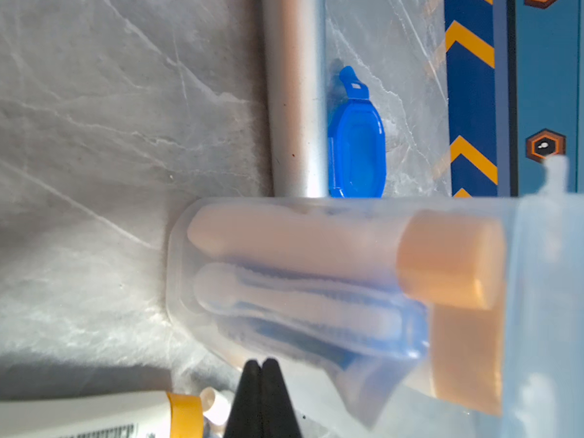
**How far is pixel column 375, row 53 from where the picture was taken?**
30.4 centimeters

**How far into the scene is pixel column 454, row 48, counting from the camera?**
52.3 centimeters

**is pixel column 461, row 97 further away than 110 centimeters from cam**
no

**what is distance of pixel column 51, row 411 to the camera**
10.1 centimeters

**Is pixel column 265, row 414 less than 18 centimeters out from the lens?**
yes

